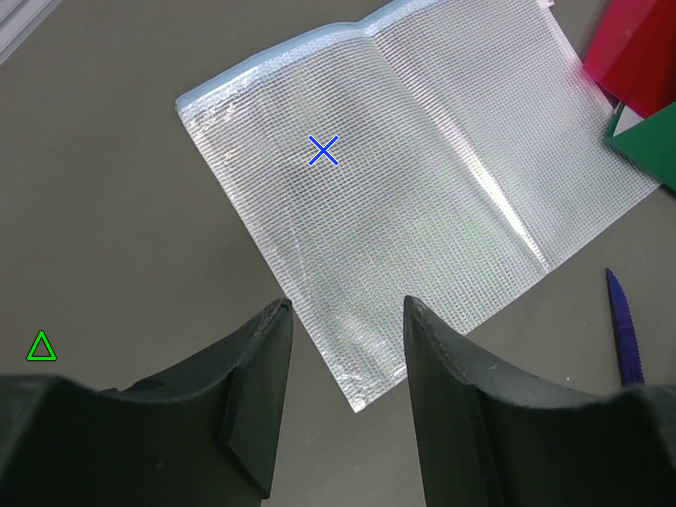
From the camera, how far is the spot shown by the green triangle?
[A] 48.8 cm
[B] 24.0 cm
[B] 24.0 cm
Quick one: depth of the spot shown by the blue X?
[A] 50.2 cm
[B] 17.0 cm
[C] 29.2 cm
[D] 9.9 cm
[C] 29.2 cm
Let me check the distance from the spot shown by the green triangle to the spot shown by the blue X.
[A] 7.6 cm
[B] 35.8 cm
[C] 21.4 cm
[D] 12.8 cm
[C] 21.4 cm
